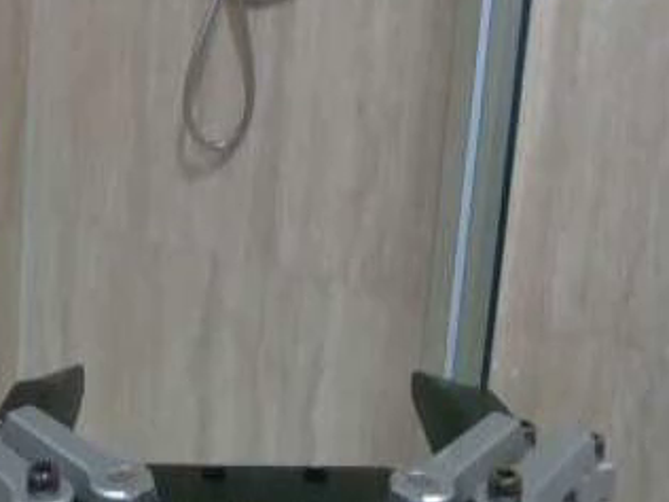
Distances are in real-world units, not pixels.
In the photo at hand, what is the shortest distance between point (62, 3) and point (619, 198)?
94.9 centimetres

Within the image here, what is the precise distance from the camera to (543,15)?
1.07 m

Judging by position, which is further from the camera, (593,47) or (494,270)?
(593,47)

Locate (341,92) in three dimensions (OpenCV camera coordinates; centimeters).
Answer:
(0.9, -19.6, 113.4)

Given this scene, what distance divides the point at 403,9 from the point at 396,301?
351mm

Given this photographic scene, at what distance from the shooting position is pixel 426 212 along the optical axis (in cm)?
113.9

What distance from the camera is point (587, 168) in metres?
1.10

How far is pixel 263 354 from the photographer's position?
3.929 ft

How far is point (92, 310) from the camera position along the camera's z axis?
48.57 inches

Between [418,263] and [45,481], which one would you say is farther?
[418,263]

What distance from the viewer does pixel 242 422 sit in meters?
1.22

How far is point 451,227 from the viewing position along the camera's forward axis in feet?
2.46

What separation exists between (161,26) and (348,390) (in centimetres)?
56.3

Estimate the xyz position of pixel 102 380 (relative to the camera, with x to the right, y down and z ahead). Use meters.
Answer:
(-0.428, 0.180, 1.245)

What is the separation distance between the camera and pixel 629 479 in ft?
3.63

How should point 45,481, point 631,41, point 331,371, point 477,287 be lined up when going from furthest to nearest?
point 331,371, point 631,41, point 477,287, point 45,481

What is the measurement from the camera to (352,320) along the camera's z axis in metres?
1.17

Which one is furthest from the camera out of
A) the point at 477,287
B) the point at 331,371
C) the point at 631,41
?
the point at 331,371

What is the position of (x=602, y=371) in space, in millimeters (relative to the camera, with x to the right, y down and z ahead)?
(392, 131, 1136)

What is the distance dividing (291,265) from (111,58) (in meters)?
0.42

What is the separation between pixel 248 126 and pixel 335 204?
0.576ft

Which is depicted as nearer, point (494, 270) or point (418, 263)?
point (494, 270)

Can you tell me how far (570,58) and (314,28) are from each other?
386 mm
